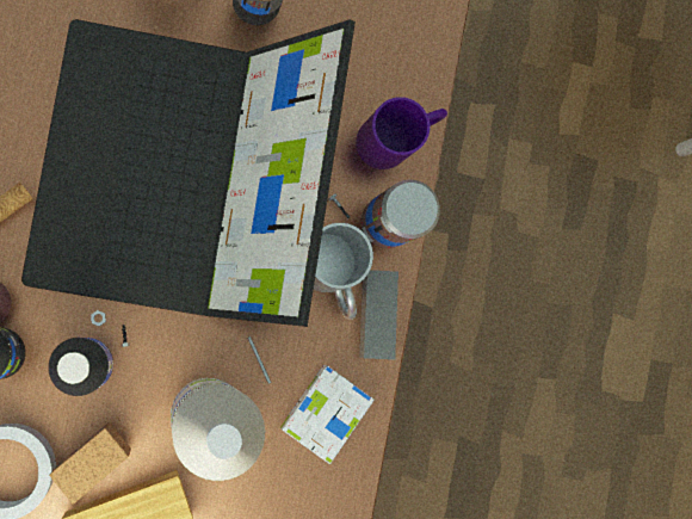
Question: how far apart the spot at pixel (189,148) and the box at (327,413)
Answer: 355 mm

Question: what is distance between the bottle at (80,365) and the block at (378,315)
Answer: 374 mm

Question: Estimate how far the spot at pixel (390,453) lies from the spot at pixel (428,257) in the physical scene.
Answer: 379 mm

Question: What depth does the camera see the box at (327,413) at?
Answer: 1139 mm

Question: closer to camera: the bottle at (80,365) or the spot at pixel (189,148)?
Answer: the bottle at (80,365)

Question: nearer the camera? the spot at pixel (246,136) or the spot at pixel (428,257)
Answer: the spot at pixel (246,136)

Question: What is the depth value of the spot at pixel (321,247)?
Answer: 1180 mm

